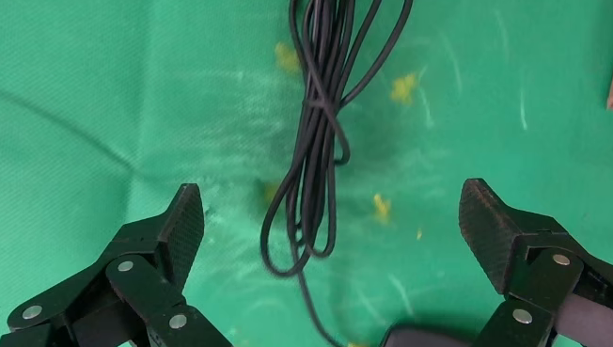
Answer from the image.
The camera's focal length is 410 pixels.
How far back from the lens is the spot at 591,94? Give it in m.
0.208
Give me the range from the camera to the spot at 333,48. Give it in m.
0.153
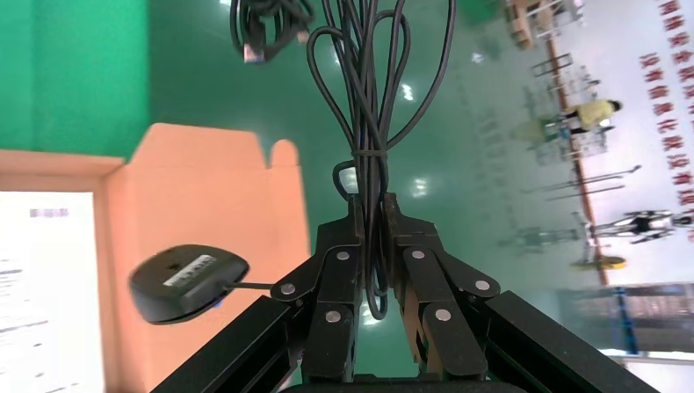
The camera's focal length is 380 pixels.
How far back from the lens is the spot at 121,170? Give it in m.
0.384
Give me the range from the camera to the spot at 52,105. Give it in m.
0.385
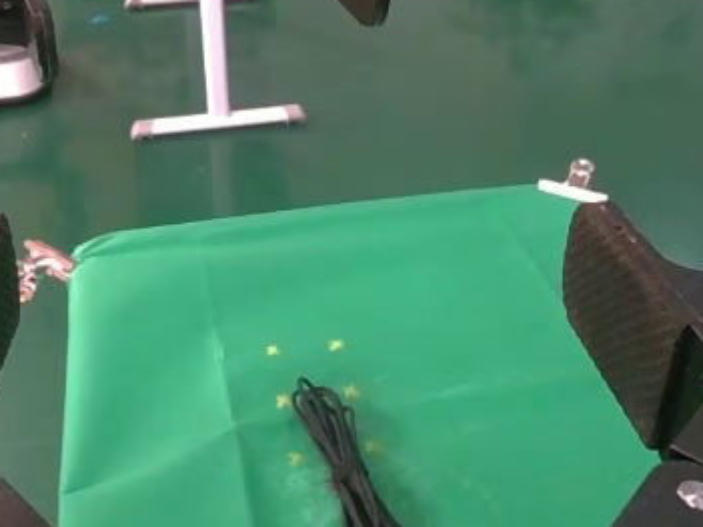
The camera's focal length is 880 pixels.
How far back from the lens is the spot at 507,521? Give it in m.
0.696
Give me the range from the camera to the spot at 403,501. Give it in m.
0.702
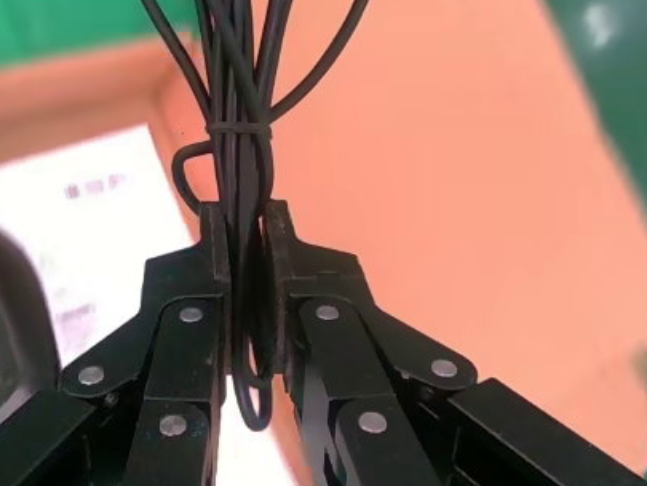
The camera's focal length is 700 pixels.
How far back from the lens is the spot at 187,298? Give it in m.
0.119
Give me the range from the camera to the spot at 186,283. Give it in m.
0.124
